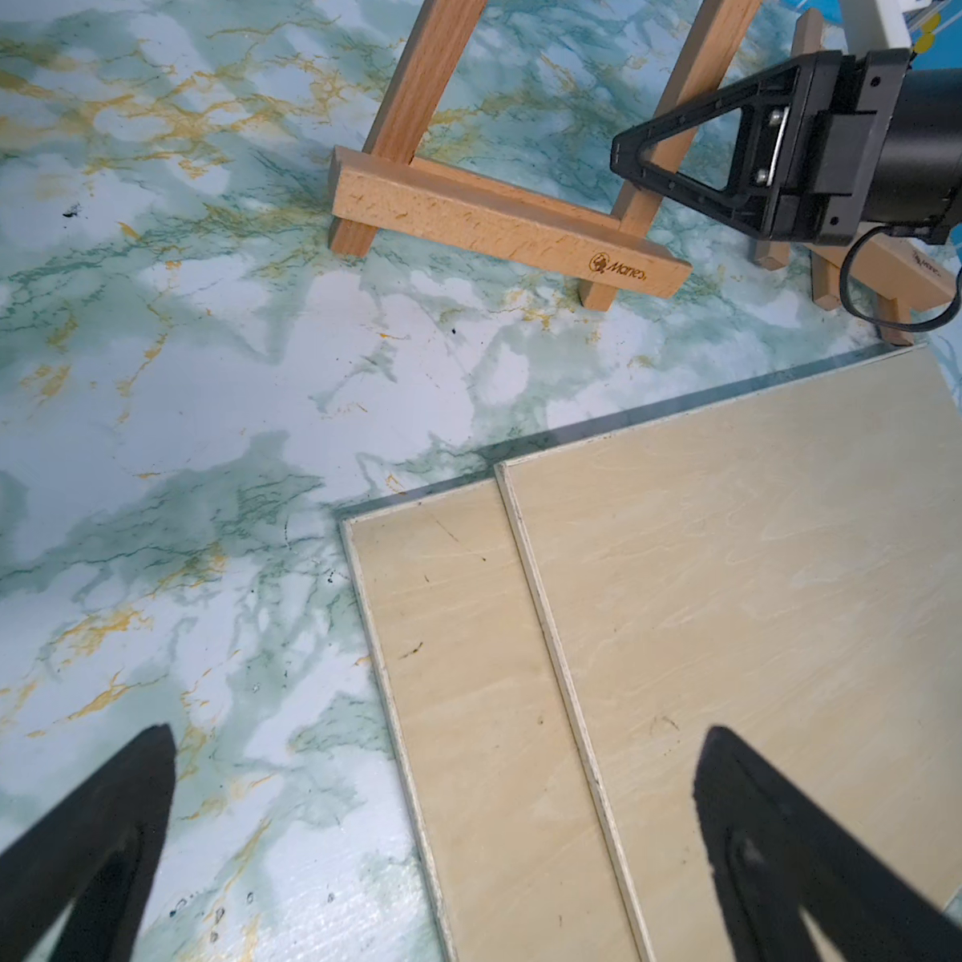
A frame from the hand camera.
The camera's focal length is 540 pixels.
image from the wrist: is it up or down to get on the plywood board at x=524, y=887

Down

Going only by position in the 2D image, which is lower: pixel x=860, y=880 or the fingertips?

Pixel x=860, y=880

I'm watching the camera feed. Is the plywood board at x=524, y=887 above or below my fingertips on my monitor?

Below

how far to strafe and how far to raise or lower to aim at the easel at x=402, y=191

Left 10 millimeters; up 77 millimeters

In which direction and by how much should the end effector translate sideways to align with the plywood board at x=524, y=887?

Right 43 millimeters

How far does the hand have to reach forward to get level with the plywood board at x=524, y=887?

About 65 millimeters

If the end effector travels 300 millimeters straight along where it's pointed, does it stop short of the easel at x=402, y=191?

No

